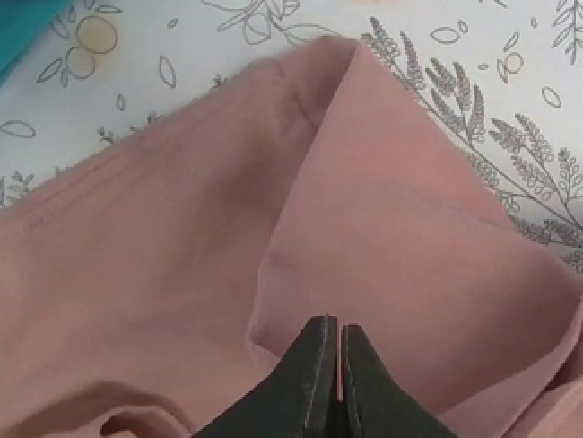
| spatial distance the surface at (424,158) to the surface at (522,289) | 5.1 cm |
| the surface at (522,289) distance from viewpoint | 21.5 cm |
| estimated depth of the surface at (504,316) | 21.6 cm |
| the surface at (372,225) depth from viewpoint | 21.5 cm |
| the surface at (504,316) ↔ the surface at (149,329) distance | 11.5 cm |
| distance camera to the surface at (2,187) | 23.3 cm |
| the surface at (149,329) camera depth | 23.4 cm |
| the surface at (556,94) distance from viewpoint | 22.2 cm |
